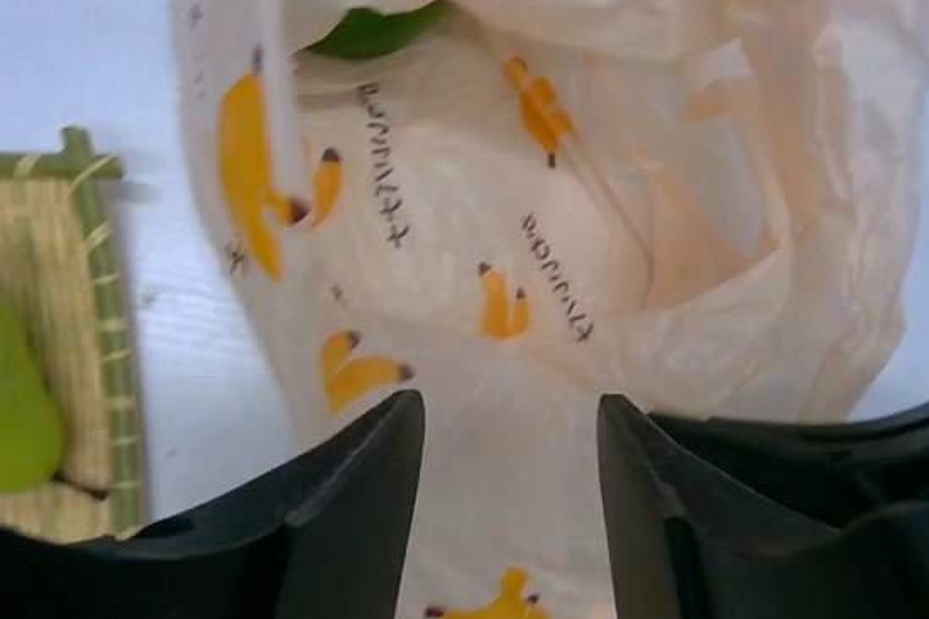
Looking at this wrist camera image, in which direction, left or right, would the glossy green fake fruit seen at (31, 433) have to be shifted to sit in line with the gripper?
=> right
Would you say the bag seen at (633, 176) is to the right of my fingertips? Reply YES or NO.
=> YES
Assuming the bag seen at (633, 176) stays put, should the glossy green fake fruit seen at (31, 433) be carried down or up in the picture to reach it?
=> up
